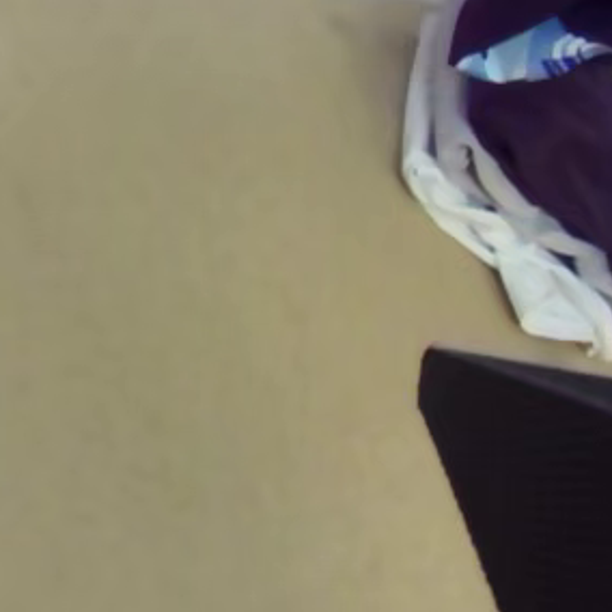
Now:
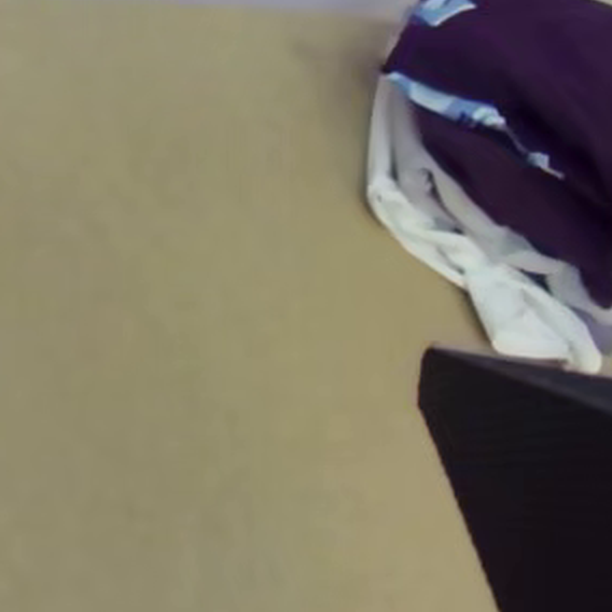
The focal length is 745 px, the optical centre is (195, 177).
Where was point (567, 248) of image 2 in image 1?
[597, 230]
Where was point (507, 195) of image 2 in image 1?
[543, 171]
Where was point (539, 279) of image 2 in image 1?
[568, 260]
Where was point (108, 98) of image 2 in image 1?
[145, 66]
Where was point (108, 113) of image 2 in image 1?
[145, 82]
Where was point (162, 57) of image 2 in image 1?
[199, 26]
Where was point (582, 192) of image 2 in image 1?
out of view
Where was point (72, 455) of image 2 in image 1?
[105, 434]
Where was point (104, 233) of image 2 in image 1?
[140, 205]
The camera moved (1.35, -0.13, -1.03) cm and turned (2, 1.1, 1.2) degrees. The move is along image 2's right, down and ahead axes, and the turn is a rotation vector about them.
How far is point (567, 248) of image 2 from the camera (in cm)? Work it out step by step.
In image 1: (597, 230)
Lens distortion: too large to triangulate
Estimated depth ≈ 53.0 cm
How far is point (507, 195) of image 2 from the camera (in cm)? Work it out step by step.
In image 1: (543, 171)
Lens distortion: too large to triangulate
Estimated depth ≈ 50.6 cm
